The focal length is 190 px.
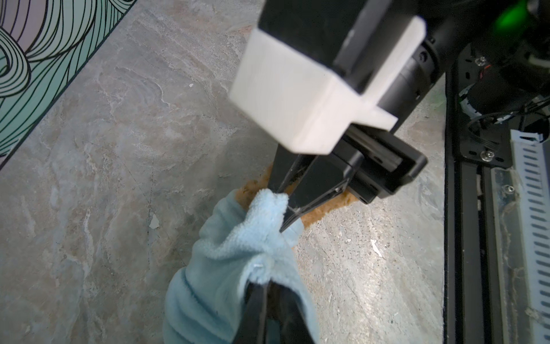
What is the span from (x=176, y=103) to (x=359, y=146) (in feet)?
1.174

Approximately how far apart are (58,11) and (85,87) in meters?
0.154

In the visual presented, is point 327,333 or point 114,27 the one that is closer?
point 327,333

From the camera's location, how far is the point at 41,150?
1.130 feet

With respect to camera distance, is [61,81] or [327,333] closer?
[327,333]

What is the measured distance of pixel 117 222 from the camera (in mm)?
292

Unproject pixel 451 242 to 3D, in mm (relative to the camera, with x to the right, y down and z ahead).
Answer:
(243, 82, 258)

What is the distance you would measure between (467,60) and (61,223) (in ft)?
2.397

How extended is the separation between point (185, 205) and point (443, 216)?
37.5cm

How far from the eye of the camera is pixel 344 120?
0.207 ft

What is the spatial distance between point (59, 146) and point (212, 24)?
379mm

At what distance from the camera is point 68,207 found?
0.305 m

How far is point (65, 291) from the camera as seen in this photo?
26.3 centimetres

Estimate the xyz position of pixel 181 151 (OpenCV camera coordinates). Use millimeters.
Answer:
(-152, -40, 328)

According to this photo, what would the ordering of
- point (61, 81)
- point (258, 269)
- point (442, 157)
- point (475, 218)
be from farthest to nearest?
point (61, 81)
point (442, 157)
point (475, 218)
point (258, 269)

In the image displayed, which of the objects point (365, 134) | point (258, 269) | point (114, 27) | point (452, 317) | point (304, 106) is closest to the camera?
point (304, 106)

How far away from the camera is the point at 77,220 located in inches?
11.67

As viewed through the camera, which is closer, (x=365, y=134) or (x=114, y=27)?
(x=365, y=134)

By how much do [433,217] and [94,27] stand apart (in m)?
0.768

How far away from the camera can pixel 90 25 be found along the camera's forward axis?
44.4 centimetres

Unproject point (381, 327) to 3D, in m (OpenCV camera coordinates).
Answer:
(0.132, 0.168, 0.230)

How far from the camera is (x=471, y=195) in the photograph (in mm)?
276

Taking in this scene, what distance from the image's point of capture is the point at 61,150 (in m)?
0.342
